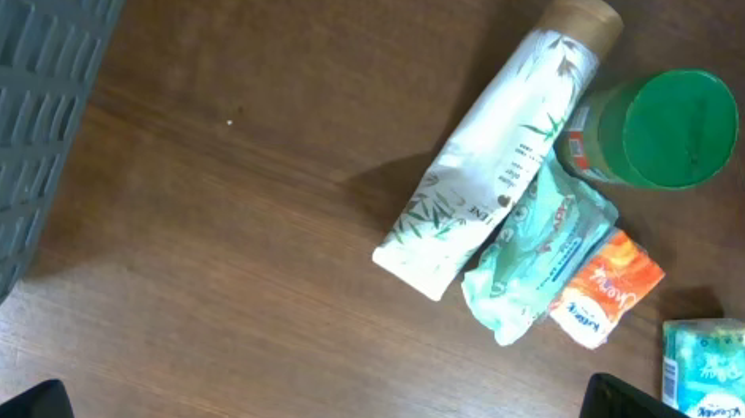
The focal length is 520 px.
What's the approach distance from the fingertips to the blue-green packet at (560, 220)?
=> 8.9 in.
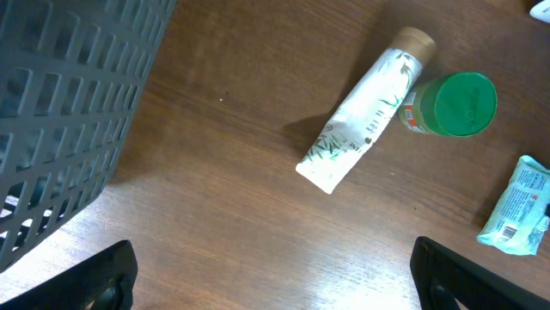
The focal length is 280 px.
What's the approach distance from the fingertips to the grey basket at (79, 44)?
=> 4.7 in.
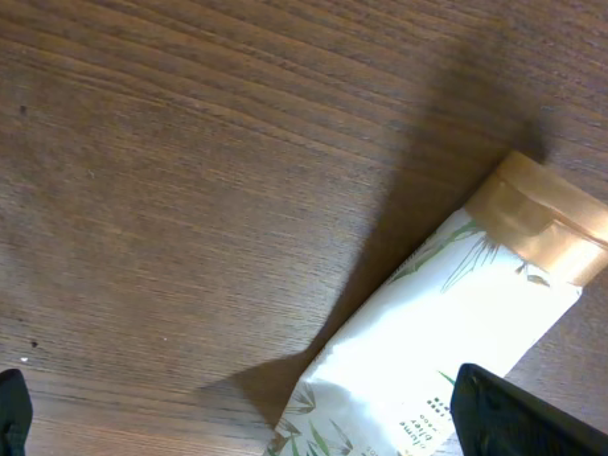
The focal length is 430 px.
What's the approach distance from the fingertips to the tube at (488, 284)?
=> 2.2 in.
